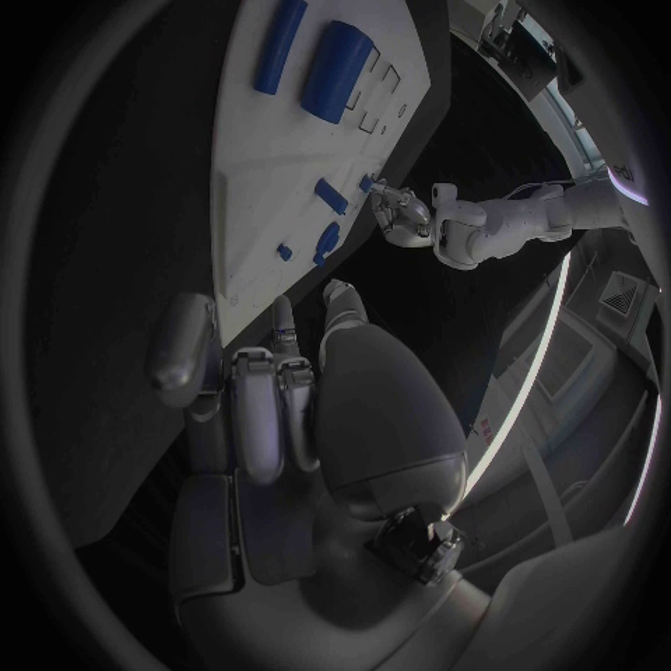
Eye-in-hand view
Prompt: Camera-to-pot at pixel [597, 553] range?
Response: This photo doesn't show any pot.

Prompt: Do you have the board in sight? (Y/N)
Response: Y.

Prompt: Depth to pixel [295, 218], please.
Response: Approx. 19.0 cm.

